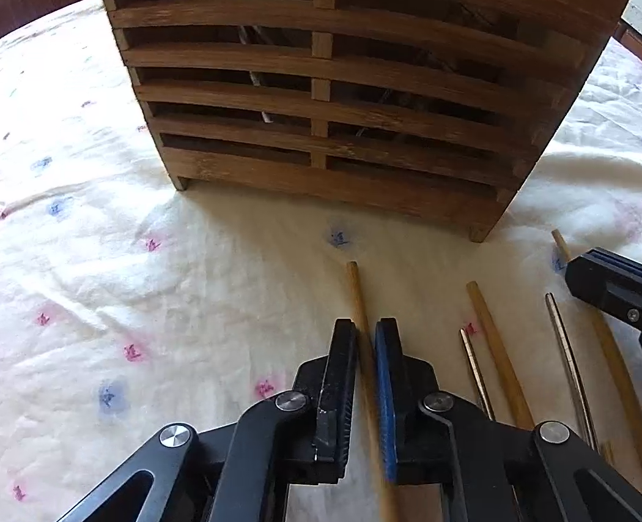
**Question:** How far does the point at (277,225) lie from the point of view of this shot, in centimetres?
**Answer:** 15.1 cm.

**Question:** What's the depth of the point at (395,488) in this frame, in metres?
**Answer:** 0.105 m.

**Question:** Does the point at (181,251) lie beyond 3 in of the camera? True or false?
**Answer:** True.

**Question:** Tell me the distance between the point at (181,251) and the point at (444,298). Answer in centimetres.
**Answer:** 10.4 cm.

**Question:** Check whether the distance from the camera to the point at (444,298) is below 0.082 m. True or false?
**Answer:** False.

